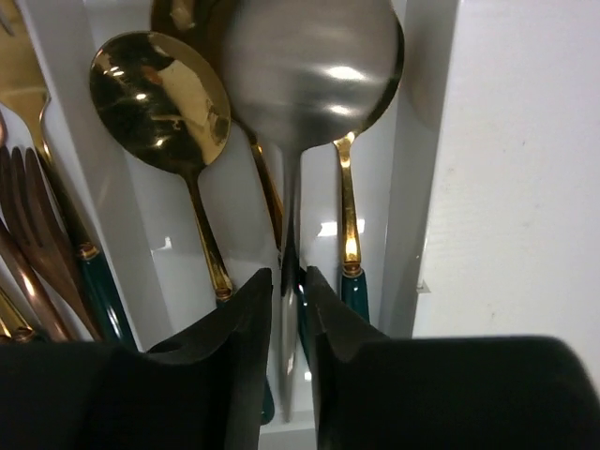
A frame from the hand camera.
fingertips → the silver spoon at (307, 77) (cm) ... 8
